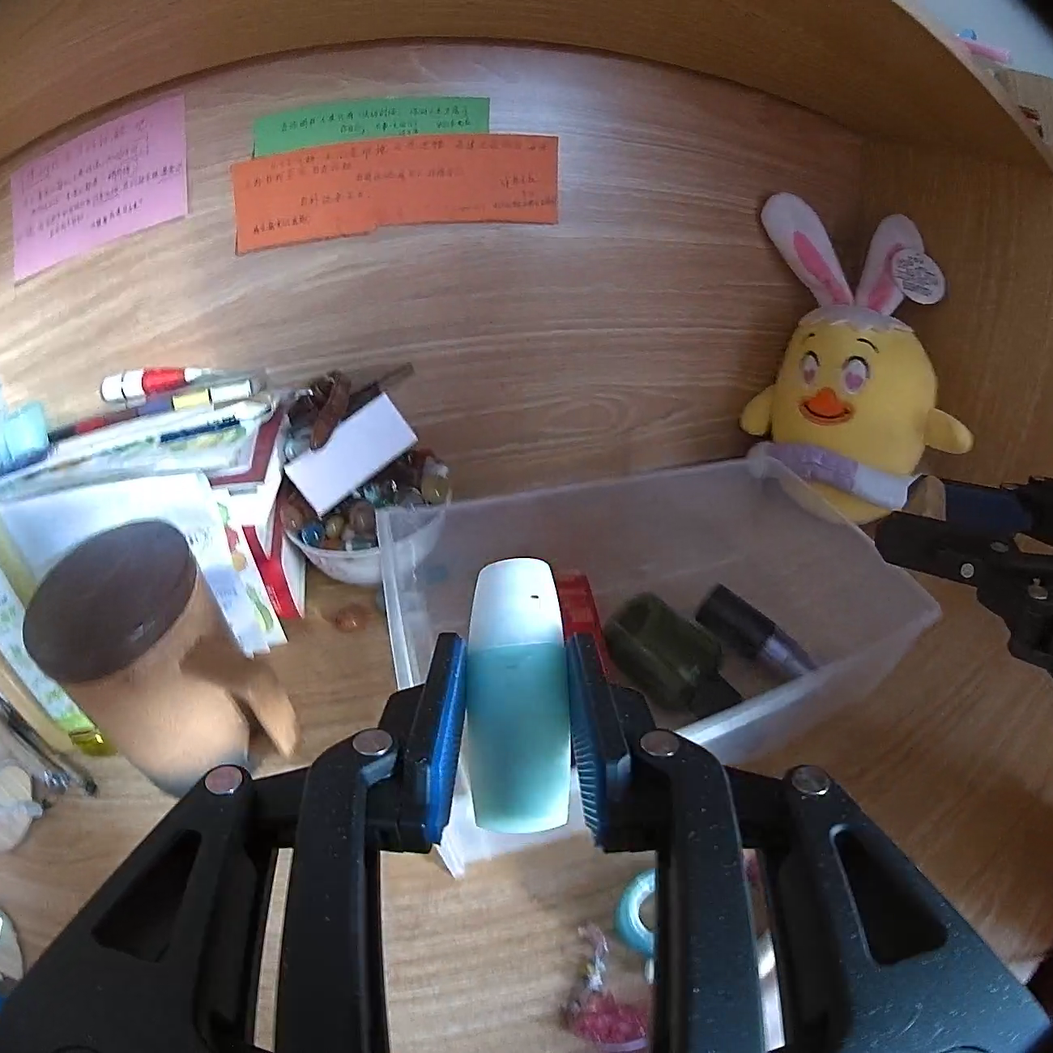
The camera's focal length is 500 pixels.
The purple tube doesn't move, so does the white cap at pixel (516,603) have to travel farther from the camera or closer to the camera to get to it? Farther
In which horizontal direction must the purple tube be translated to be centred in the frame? Left
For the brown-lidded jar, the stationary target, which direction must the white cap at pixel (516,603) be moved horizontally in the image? Left
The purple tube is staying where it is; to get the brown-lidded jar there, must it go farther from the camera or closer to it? Farther
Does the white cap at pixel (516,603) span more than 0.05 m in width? No
